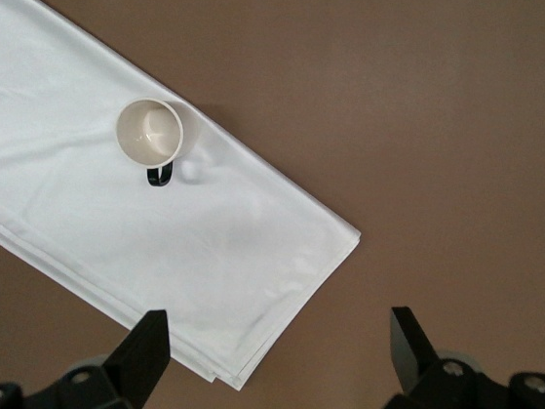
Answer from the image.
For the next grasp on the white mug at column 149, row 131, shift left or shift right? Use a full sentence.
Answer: Relative to the gripper, the white mug at column 149, row 131 is on the left.
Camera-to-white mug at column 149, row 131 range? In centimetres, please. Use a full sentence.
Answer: The z-distance from the camera to the white mug at column 149, row 131 is 53.3 centimeters.
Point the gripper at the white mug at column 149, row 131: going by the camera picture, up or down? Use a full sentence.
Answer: To be aimed dead at the white mug at column 149, row 131, I should move in my camera view up.
